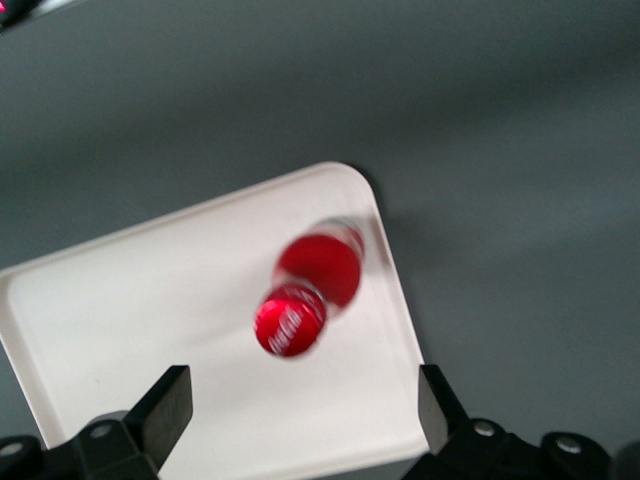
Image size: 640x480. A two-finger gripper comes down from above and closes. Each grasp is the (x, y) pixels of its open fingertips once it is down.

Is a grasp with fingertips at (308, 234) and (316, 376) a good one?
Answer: Yes

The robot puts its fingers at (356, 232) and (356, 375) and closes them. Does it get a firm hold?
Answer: No

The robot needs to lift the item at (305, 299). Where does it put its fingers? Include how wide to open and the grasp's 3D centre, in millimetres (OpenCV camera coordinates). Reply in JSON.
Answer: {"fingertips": [[258, 266], [352, 311]], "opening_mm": 57, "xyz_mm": [-11, 27, 212]}

